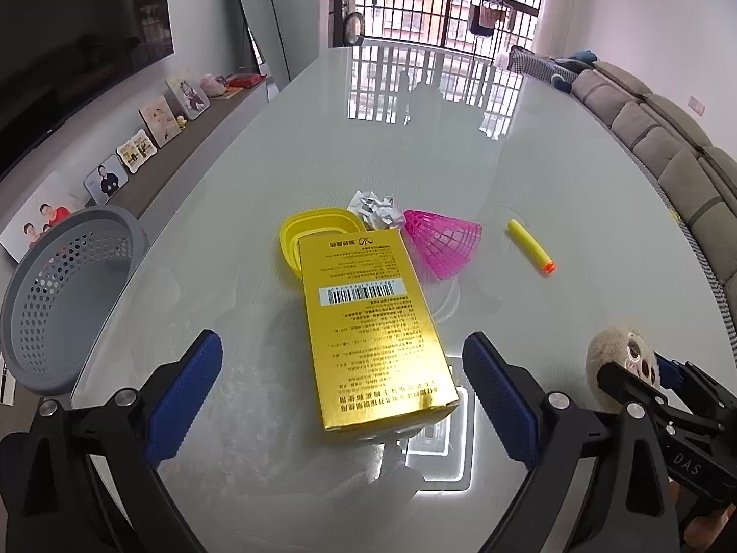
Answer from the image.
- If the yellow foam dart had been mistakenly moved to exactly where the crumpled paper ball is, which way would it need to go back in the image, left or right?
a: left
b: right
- b
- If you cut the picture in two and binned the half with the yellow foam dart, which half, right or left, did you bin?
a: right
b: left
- a
